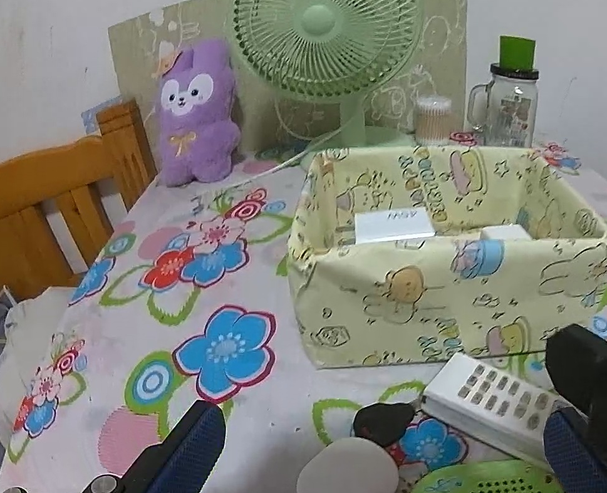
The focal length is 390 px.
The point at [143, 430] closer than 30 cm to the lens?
Yes

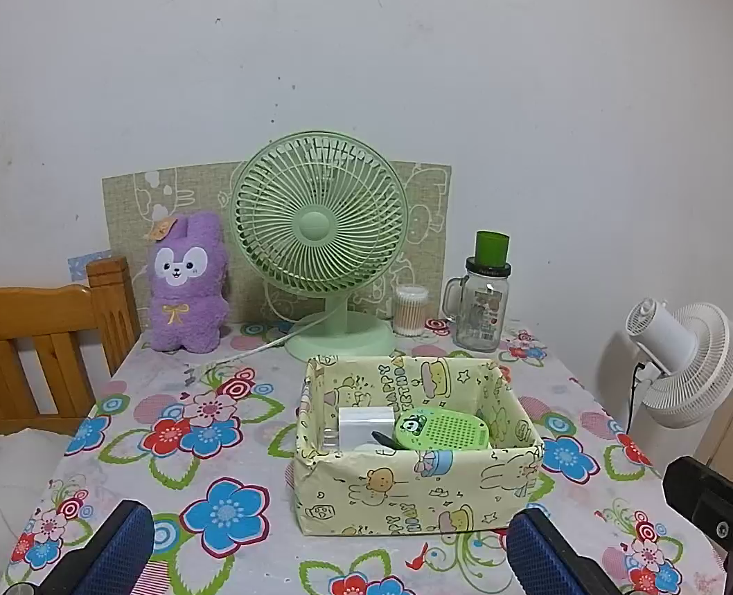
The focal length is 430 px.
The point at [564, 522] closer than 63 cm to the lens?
Yes

